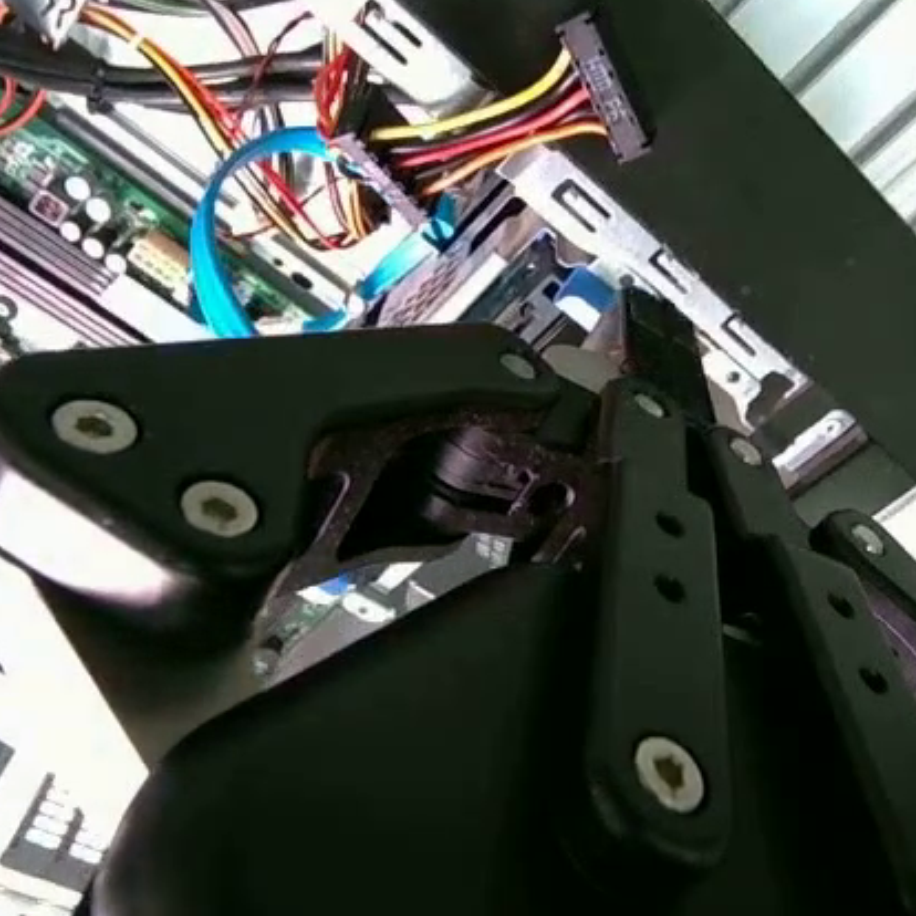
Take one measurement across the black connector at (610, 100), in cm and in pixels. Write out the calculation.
True span ≈ 2.4 cm
Opposite edges: (573, 17), (636, 156)
Span in pixels = √((636 − 573)² + (156 − 17)²) = 153 px
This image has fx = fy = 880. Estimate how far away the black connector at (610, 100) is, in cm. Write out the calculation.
Distance from the camera = focal length × true span ÷ span in pixels = 880 × 2.4 ÷ 153 = 13.8 cm
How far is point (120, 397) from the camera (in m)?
0.076
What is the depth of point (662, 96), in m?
0.158
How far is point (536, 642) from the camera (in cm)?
8.1
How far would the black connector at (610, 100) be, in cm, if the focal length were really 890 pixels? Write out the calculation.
Distance from the camera = focal length × true span ÷ span in pixels = 890 × 2.4 ÷ 153 = 14.0 cm
